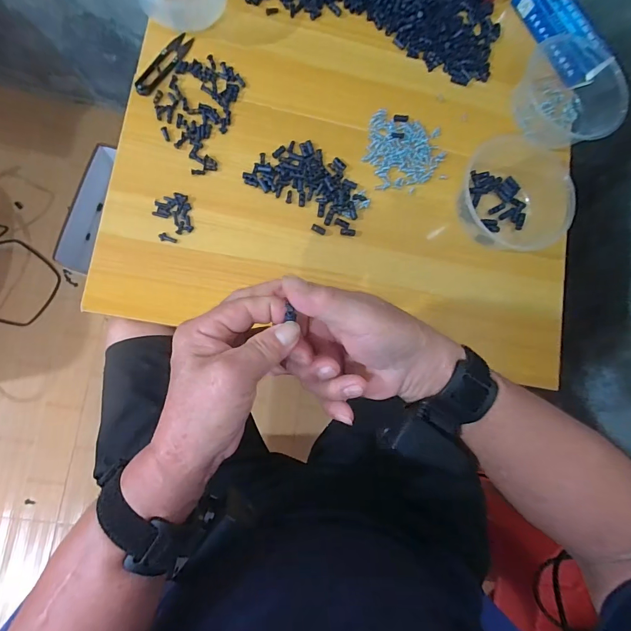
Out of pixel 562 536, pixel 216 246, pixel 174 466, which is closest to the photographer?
pixel 174 466

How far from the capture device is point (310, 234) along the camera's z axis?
0.47 meters

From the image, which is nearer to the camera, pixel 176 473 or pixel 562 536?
pixel 176 473

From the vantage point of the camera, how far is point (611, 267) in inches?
32.74

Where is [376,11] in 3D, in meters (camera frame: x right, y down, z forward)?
(0.078, -0.402, 0.525)

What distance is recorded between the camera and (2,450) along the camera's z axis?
780 millimetres

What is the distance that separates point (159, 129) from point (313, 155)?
7.40 inches

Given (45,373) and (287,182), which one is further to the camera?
(45,373)

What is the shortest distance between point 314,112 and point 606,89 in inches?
15.09

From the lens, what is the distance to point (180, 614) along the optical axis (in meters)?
0.26

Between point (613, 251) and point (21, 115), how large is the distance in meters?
1.37

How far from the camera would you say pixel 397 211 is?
0.49m

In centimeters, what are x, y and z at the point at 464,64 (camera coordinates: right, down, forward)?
(19.8, -33.9, 54.3)

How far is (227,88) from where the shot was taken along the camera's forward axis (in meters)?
0.47

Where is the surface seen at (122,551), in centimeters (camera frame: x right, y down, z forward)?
(-11.9, 14.5, 21.6)

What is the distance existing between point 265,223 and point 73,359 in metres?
0.68

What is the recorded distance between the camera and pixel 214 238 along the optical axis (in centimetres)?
44.6

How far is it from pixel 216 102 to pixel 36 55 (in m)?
0.68

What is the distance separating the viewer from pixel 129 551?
21.6cm

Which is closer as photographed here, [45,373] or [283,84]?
[283,84]

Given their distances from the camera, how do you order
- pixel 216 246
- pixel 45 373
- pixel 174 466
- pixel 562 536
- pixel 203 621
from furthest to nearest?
pixel 45 373 → pixel 216 246 → pixel 562 536 → pixel 203 621 → pixel 174 466

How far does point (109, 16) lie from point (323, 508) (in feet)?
2.96

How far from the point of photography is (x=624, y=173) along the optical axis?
0.81 meters
